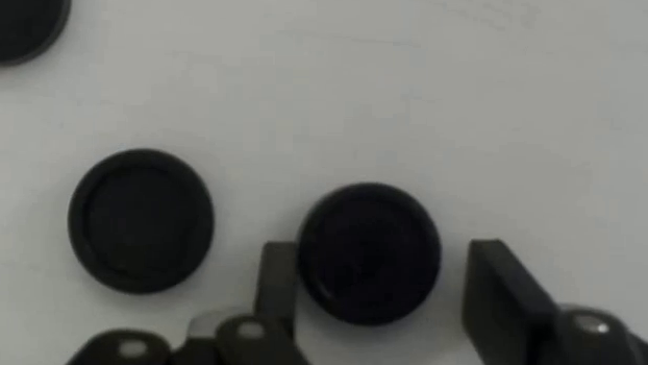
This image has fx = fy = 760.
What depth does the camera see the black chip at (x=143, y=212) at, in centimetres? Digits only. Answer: 16.8
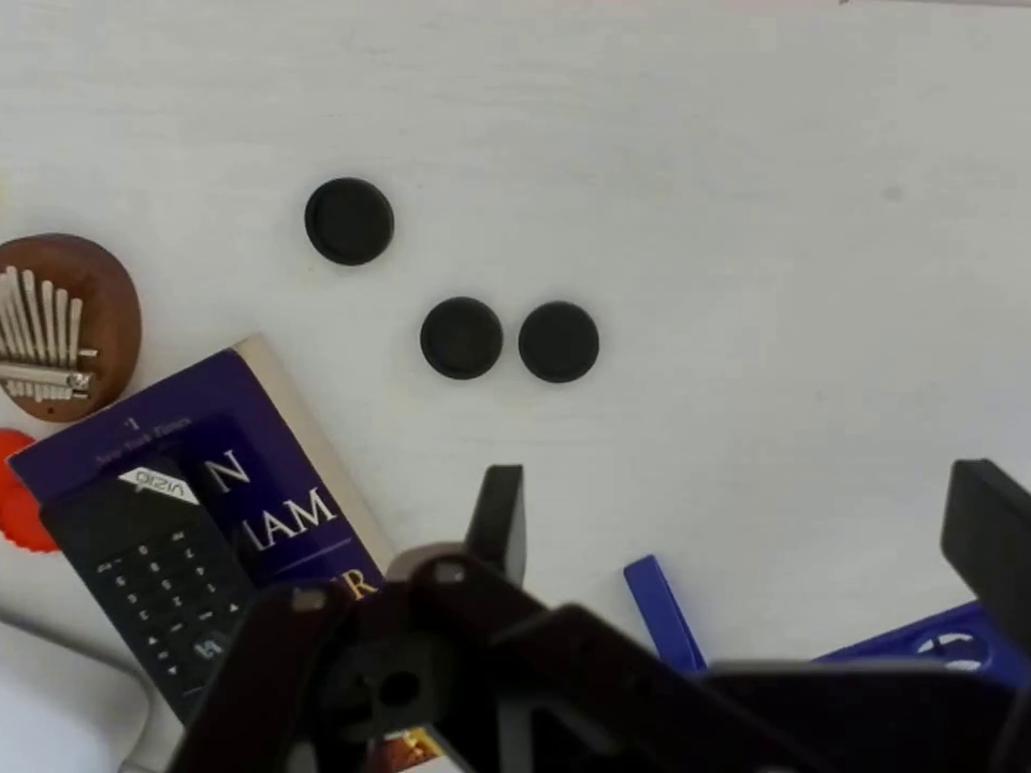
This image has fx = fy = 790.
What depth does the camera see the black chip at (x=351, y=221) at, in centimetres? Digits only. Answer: 29.3
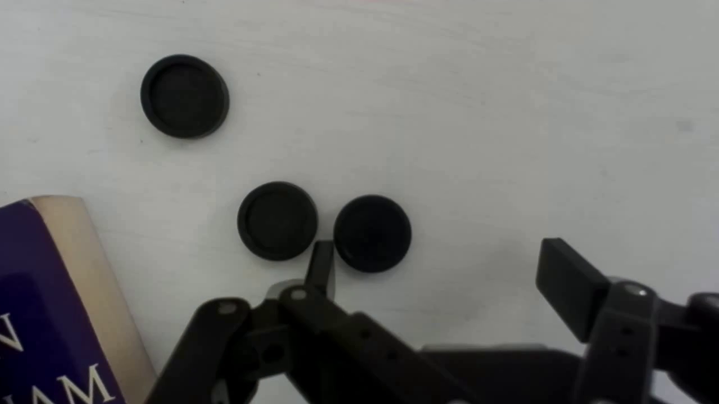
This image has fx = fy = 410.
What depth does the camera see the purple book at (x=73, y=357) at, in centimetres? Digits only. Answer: 14.2
